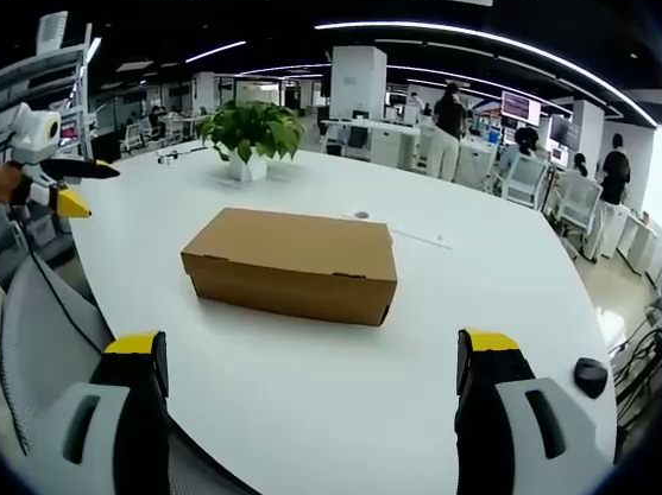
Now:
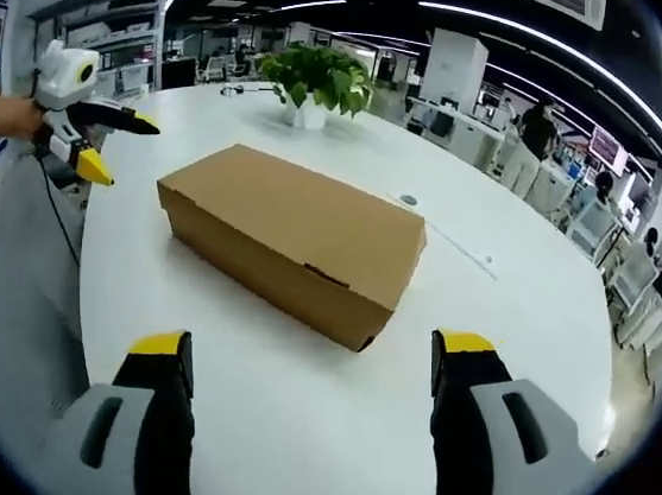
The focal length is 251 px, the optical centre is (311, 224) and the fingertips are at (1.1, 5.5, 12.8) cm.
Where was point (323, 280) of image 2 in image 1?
[347, 279]
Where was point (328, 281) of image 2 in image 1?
[350, 279]
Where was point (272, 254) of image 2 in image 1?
[300, 276]
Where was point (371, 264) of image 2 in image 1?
[369, 261]
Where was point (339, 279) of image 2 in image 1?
[357, 274]
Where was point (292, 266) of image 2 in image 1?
[320, 279]
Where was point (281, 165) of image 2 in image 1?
[265, 215]
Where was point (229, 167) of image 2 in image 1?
[233, 227]
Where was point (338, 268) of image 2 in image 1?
[351, 269]
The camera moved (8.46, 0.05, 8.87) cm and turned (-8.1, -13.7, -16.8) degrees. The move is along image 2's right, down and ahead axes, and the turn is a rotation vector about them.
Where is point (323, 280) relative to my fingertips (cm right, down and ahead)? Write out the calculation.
Same point in image 1: (347, 279)
Lens distortion: small
Without the rotation = (347, 279) rotated by (8.1, 13.7, 16.8) degrees = (396, 262)
Disparity in x = 396 - 323 = 73 px
Pixels from centre = 396 - 311 = 85 px
Depth = (focal length * move right - pixels from centre * move ahead) / disparity = (251 * 8.46 - 85 * 8.87) / 73 = (2123.46 - 753.95) / 73 = 1369.51 / 73 = 18.8 cm
Right of the camera = (x - centre x) * depth / focal length = (323 - 311) * 18.8 / 251 = 0.9 cm
Down from the camera = (y - centre y) * depth / focal length = (280 - 224) * 18.8 / 251 = 4.2 cm
From the fingertips = (right, down, depth) - fingertips = (0.9, 4.2, 18.8) - (1.1, 5.5, 12.8) = (-0.2, -1.3, 6.0) cm
Is that point where the fingertips would close? no
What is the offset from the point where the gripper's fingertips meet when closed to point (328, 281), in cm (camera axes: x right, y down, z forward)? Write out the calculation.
Same point in image 1: (350, 279)
Lens distortion: small
Without the rotation = (350, 279) rotated by (8.1, 13.7, 16.8) degrees = (399, 263)
Disparity in x = 399 - 328 = 71 px
Pixels from centre = 399 - 311 = 88 px
Depth = (focal length * move right - pixels from centre * move ahead) / disparity = (251 * 8.46 - 88 * 8.87) / 71 = (2123.46 - 780.56) / 71 = 1342.9 / 71 = 18.9 cm
Right of the camera = (x - centre x) * depth / focal length = (328 - 311) * 18.9 / 251 = 1.3 cm
Down from the camera = (y - centre y) * depth / focal length = (281 - 224) * 18.9 / 251 = 4.3 cm
From the fingertips = (right, down, depth) - fingertips = (1.3, 4.3, 18.9) - (1.1, 5.5, 12.8) = (0.2, -1.2, 6.1) cm
Is that point where the fingertips would close? no
